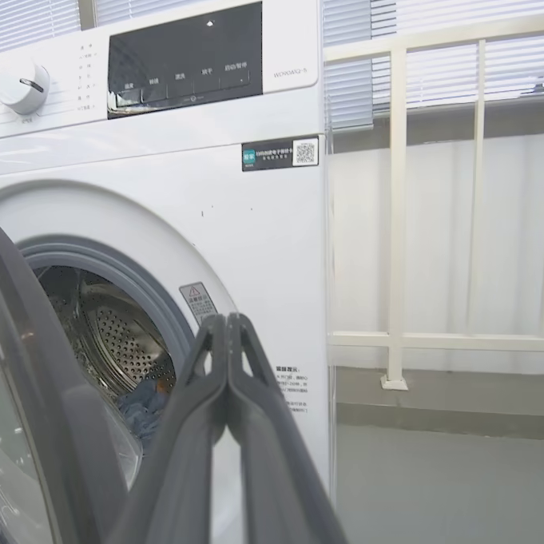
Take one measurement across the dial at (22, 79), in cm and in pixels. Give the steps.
True span ≈ 5.5 cm
Endpoints: (22, 61), (22, 113)
Span in the image = 113 - 61 = 52 px
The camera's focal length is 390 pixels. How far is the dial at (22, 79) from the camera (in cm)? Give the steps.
Depth = focal length × true span / span in the image = 390 × 5.5 / 52 = 41.2 cm
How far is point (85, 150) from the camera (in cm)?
40.3
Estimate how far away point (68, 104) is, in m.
0.406
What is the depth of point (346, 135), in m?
1.134
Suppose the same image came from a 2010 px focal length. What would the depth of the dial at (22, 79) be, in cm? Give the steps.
Depth = focal length × true span / span in the image = 2010 × 5.5 / 52 = 212.6 cm
